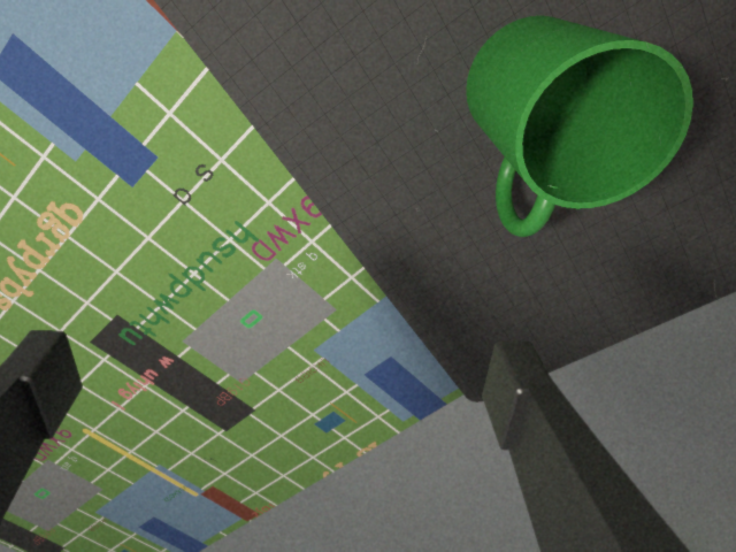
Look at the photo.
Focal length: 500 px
What depth would a depth sensor at the camera report for point (684, 21)? Measure in meters. Just the number.
0.315
From the camera, how far is the mug at pixel (577, 116)? Measure in meters. Just the number.
0.325
What's the range from the camera to point (229, 329)? Measure in meters. Just the number.
0.423
I need to know which of point (130, 259) and point (50, 119) is farther from the camera.
point (130, 259)
For my depth test, please say which of point (684, 33) and point (500, 301) is the farther object.
point (500, 301)
Point (642, 426): less than 1 m from camera? True or false?
False.
how far point (50, 119) from the mug at pixel (577, 116)
Measure in meters. Just the number.
0.345
